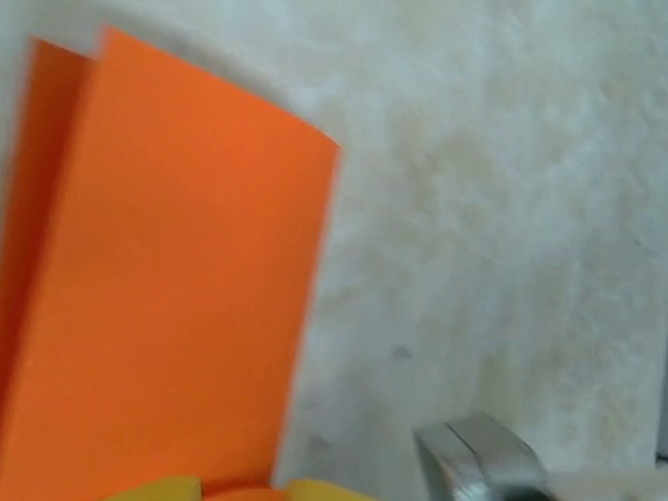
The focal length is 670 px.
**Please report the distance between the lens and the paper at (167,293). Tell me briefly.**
Roughly 15.1 centimetres.

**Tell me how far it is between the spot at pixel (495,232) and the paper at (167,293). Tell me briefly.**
Roughly 19.2 centimetres.

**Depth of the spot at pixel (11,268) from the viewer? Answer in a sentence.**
The camera is 12.7 centimetres from the spot at pixel (11,268).

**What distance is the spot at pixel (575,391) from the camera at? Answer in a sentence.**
The spot at pixel (575,391) sits about 42.8 centimetres away.

